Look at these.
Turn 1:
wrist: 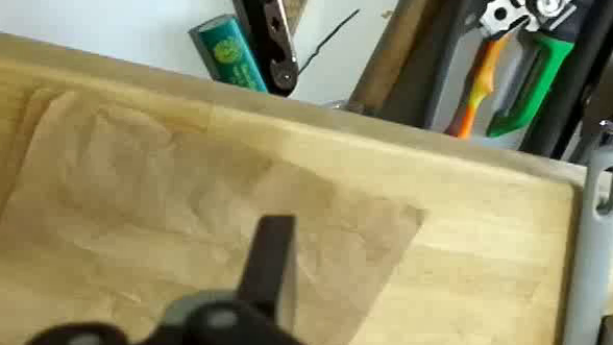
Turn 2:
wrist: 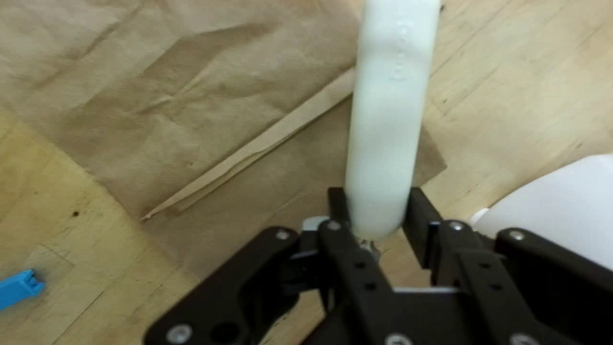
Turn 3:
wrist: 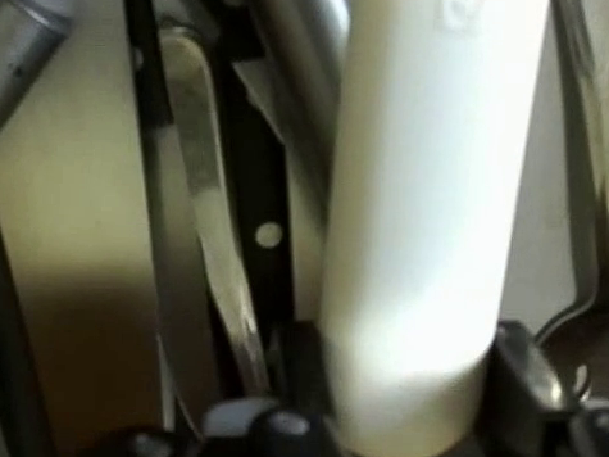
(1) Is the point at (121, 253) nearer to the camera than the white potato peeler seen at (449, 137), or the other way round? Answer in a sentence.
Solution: It looks like the white potato peeler seen at (449, 137) is nearer.
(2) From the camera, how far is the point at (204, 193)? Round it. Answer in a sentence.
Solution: I'd estimate 24 cm.
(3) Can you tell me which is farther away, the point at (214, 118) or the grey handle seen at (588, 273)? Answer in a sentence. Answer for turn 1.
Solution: The grey handle seen at (588, 273) is deeper.
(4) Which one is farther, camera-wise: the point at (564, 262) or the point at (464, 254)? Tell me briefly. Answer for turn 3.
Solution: The point at (564, 262).
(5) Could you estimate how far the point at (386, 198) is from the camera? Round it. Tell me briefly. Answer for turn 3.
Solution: 15 cm or so.
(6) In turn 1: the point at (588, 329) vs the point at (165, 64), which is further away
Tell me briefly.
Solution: The point at (165, 64), I'd say.
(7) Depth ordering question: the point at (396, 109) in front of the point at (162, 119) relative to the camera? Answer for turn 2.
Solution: yep
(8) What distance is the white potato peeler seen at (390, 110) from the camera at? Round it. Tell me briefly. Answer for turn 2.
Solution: Roughly 14 cm.
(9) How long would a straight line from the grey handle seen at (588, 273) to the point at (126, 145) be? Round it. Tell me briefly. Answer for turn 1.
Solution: About 22 cm, straight-line.
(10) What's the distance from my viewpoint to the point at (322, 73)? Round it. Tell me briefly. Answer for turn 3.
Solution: About 22 cm from the camera.
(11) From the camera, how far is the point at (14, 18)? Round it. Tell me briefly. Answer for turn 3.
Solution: Roughly 18 cm.
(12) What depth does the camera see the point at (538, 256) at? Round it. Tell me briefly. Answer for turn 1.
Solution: 36 cm from the camera.
